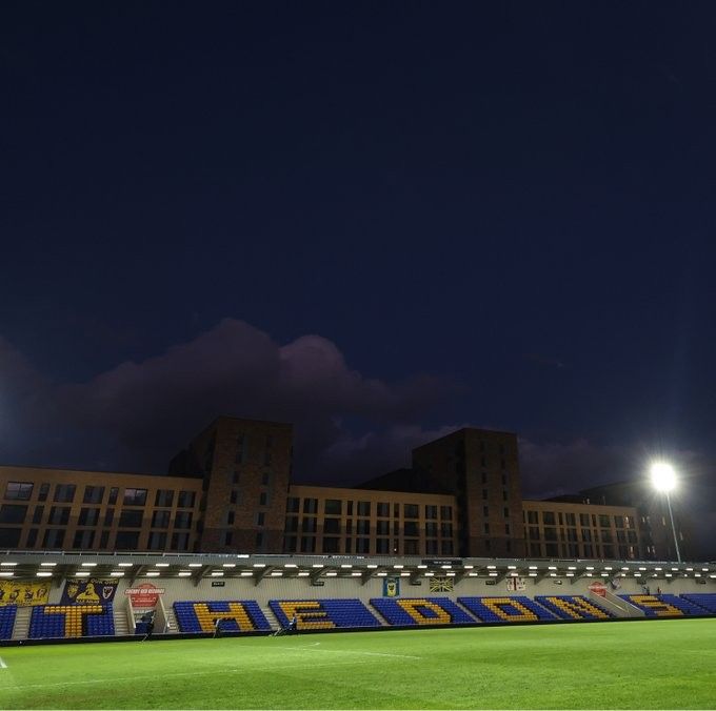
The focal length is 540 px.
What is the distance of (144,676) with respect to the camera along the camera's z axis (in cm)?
1614

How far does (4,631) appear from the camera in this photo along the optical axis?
36.2m

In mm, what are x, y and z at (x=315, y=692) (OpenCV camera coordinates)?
(-994, 7866, 12625)

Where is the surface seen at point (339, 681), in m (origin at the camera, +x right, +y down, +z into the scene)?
(-0.49, 8.61, 14.30)

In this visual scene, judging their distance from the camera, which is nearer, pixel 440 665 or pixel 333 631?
pixel 440 665

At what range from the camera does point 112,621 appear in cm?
3981

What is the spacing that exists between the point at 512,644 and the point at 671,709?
18.5 metres

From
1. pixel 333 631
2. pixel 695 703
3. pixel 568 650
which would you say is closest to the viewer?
pixel 695 703

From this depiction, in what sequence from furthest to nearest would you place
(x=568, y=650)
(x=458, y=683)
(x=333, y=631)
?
(x=333, y=631) > (x=568, y=650) > (x=458, y=683)

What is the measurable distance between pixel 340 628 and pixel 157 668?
93.1 ft

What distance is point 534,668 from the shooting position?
16.0 m

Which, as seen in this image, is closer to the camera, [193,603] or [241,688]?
[241,688]

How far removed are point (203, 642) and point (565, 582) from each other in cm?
4219

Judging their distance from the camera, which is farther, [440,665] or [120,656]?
[120,656]

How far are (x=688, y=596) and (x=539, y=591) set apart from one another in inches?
833

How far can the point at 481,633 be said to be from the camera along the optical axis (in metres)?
36.8

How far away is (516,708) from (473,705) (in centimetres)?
92

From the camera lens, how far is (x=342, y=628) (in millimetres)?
44031

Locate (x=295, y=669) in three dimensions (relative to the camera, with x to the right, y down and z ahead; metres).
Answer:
(-1.98, 9.93, 17.11)

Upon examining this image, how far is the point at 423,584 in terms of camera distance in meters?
53.8

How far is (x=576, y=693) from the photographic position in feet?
37.5

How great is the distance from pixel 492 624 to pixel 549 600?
36.8 feet

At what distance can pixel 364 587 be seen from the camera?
51625 mm
